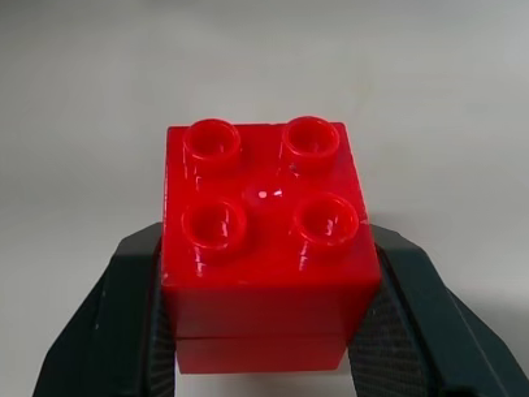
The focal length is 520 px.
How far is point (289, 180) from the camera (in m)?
0.08
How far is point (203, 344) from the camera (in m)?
0.09
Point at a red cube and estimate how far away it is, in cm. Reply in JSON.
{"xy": [269, 258], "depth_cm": 7.3}
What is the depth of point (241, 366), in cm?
8.7
